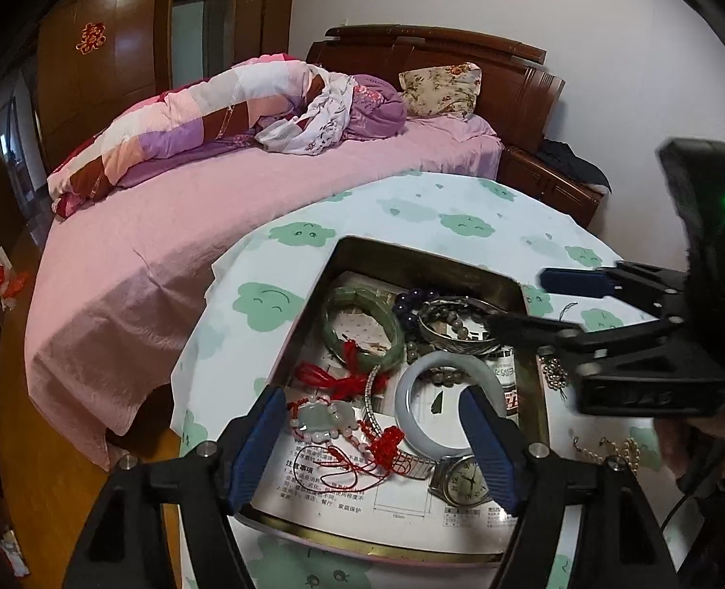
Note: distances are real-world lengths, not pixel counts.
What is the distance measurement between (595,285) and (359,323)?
0.174 m

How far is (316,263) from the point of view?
0.848 ft

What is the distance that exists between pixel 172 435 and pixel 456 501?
0.855 m

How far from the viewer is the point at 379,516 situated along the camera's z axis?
0.124 metres

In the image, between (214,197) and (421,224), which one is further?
(214,197)

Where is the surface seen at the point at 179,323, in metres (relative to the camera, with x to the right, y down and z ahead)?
(-0.401, 0.058, 0.554)

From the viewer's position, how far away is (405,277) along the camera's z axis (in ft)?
0.790

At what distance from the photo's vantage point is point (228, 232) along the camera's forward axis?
1.877 feet

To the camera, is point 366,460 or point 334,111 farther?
point 334,111

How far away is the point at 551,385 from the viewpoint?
7.69 inches

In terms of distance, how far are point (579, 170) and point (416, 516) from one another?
61.99 inches

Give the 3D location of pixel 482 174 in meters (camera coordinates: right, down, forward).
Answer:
(0.538, -0.554, 1.184)

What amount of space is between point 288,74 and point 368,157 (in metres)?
0.436

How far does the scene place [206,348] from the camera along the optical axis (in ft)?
0.624

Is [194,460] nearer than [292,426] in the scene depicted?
Yes

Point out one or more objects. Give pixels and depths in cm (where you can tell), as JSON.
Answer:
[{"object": "wristwatch", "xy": [464, 481], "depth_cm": 13.2}, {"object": "silver bangle", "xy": [459, 327]}, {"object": "red-cord jade pendant", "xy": [323, 414]}, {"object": "metal stretch watch band", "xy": [369, 402]}, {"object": "pearl strand", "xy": [612, 450]}, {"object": "green jade bangle", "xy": [363, 327]}]

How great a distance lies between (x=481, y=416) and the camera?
0.089m

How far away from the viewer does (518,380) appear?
0.581ft
